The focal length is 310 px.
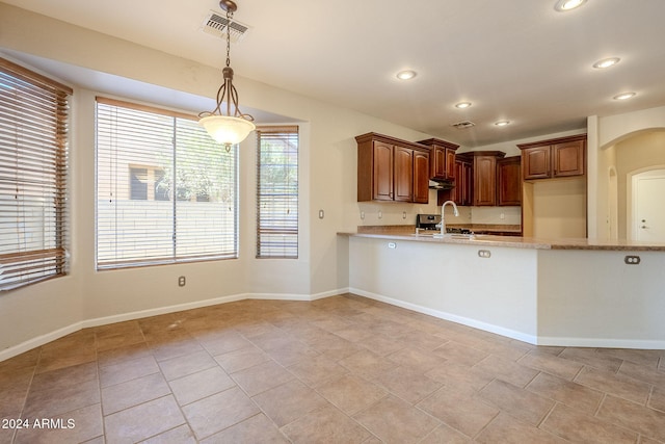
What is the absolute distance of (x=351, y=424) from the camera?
1700 mm

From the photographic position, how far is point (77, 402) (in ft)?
6.20

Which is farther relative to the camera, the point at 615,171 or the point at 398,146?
the point at 615,171

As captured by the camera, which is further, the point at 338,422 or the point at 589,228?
the point at 589,228

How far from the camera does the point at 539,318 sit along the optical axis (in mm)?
2809

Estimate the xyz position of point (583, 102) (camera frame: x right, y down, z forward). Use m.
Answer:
(3.38, -1.61, 4.17)

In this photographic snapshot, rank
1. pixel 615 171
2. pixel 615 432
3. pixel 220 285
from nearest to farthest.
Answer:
pixel 615 432
pixel 220 285
pixel 615 171

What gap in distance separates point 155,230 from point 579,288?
4.38 meters

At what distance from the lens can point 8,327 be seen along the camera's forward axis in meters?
2.51

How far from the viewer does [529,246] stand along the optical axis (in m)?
2.72

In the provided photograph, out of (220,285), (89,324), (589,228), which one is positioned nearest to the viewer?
(89,324)

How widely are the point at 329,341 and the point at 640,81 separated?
14.9 feet

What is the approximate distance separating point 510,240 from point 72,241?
172 inches

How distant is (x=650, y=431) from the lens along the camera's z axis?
165 centimetres

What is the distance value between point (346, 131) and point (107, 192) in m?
3.10

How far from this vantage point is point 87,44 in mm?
2705

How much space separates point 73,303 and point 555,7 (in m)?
4.95

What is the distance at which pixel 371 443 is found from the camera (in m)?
1.56

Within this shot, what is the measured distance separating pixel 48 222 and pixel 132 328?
4.17ft

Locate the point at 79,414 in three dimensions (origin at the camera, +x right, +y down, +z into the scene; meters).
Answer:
(-1.46, 1.11, 1.78)

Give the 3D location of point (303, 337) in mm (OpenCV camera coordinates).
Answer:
(-271, 1094, 2938)

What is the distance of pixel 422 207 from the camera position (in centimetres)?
584
